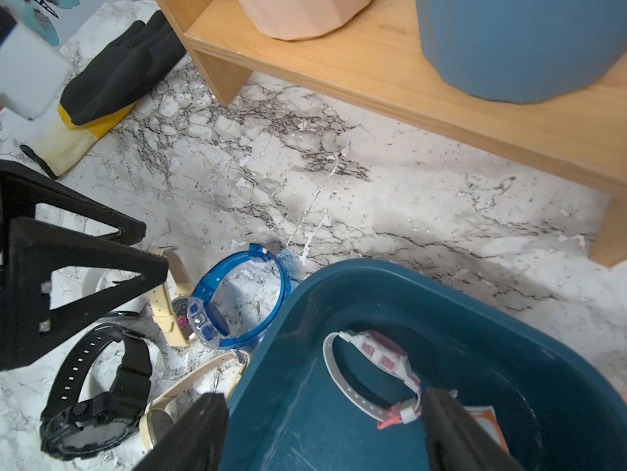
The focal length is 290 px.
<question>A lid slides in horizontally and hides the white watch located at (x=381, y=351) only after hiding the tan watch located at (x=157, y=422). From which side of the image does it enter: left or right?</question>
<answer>Left.</answer>
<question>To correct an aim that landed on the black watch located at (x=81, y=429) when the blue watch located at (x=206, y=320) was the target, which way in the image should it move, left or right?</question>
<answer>Right.</answer>
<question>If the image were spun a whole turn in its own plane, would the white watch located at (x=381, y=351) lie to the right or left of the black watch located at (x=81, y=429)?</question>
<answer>Right.</answer>
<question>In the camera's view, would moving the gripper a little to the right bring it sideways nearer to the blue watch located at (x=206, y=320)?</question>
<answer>No.</answer>
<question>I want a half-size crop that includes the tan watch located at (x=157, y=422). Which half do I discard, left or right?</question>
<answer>Right.</answer>
